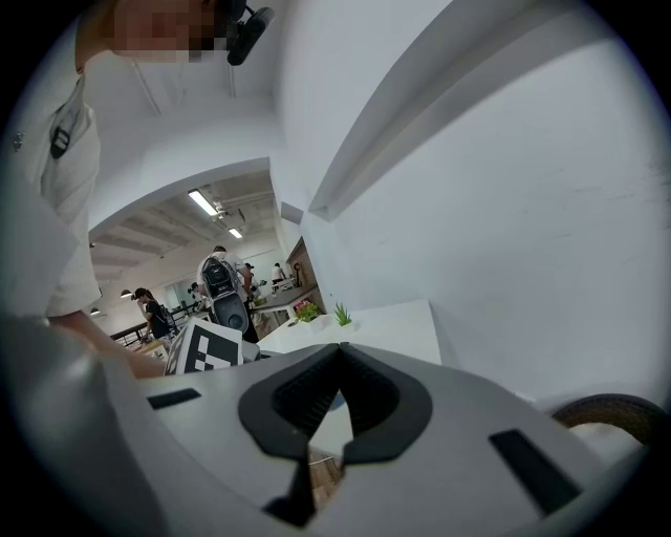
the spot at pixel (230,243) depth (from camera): 4658 mm
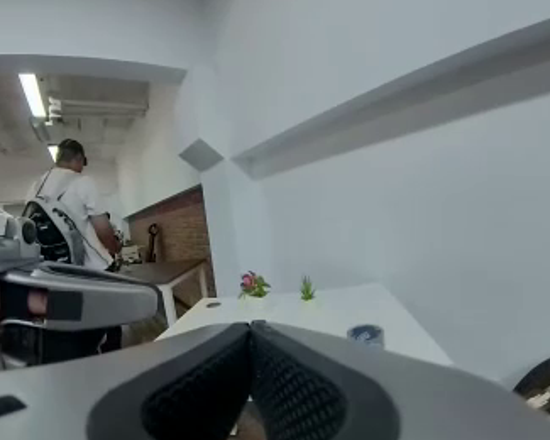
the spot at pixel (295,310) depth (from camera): 889 mm
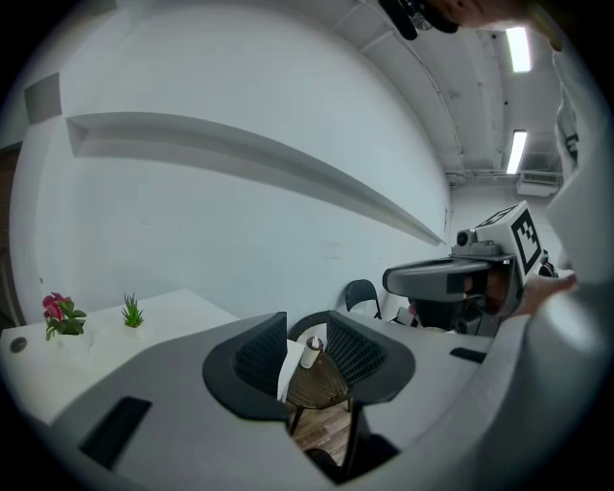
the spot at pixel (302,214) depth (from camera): 812 mm
